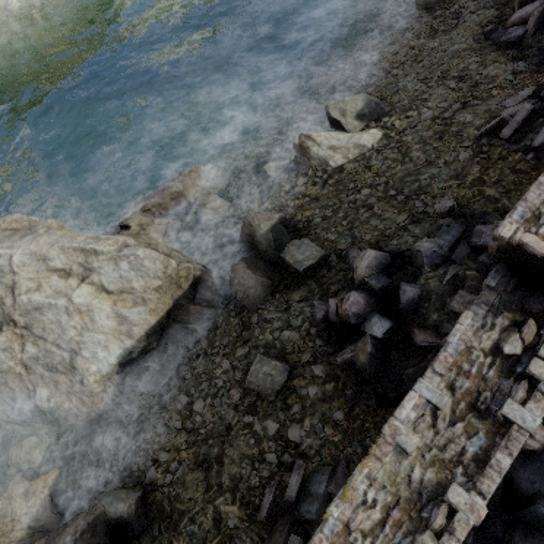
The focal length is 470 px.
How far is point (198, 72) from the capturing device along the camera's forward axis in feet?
58.1

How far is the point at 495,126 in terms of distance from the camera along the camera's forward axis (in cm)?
914

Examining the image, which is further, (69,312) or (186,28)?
(186,28)

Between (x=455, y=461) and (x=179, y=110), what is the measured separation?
15.2m

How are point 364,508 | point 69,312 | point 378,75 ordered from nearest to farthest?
1. point 364,508
2. point 69,312
3. point 378,75

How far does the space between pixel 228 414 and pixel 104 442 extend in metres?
2.71

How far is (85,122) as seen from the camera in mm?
17201

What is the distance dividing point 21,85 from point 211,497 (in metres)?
19.4

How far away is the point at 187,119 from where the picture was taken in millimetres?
16120

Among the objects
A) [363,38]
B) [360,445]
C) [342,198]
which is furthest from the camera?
[363,38]

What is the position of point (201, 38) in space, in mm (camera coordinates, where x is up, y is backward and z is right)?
(9925, -18785, -3031)

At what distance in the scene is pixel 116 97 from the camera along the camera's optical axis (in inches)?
700

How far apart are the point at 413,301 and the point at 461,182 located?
114 inches

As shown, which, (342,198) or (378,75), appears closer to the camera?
(342,198)

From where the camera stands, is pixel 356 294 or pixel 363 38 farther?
pixel 363 38

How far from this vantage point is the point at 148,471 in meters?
8.12

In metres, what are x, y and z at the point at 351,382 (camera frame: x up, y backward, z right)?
(-1.69, -7.77, 1.18)

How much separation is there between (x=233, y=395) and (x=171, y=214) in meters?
5.39

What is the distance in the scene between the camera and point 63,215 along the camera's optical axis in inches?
572

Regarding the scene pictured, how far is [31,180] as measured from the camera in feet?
51.6

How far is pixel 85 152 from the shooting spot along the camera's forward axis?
53.1 feet

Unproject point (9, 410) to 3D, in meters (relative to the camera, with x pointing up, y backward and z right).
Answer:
(-2.99, -9.82, -5.73)

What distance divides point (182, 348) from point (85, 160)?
9897 mm
